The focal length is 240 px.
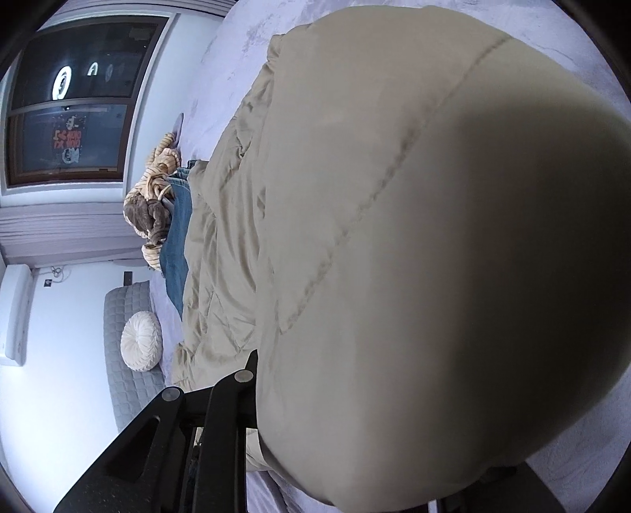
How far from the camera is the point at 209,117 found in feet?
1.723

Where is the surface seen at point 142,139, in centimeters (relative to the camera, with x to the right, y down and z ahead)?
(-120.4, -93.4, 126.4)

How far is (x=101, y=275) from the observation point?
1.685 m

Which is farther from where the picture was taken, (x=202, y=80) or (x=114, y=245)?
(x=114, y=245)

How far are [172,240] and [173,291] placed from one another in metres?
0.160

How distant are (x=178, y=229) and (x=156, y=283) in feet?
3.290

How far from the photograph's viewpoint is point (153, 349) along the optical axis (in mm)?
1099

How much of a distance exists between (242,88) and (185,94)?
4.515ft

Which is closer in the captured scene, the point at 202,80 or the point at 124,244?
the point at 202,80

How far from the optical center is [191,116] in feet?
2.484

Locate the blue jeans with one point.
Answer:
(178, 253)

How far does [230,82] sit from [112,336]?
67.53 inches

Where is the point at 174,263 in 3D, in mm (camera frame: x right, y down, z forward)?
(-389, -16, 629)

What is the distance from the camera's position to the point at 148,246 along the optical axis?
2.305ft

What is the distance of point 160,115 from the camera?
3.946 feet

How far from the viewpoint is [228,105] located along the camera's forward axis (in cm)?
40.6

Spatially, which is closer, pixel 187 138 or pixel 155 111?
pixel 187 138

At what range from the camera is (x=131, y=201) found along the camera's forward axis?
2.518 ft
